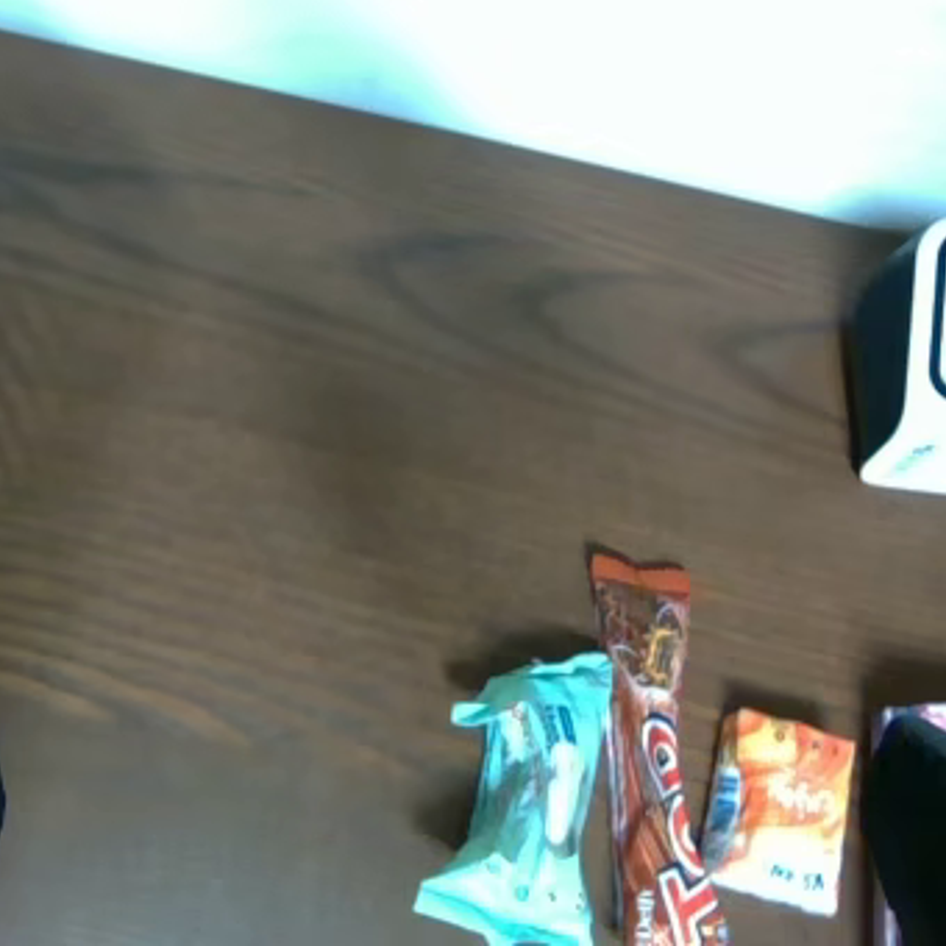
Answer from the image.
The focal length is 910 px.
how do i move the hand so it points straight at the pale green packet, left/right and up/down 3 cm right; 24 cm down
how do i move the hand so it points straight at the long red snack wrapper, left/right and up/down 10 cm right; 25 cm down
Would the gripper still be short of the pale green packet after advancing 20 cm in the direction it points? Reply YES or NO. NO
